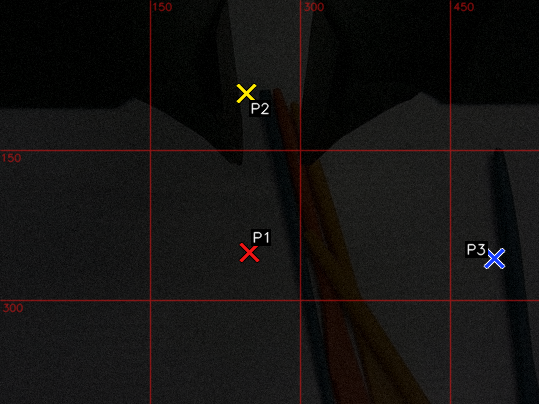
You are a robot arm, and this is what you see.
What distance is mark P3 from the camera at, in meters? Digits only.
0.17

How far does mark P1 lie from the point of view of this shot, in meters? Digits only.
0.16

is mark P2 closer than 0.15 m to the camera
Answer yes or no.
No.

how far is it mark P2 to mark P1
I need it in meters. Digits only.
0.10

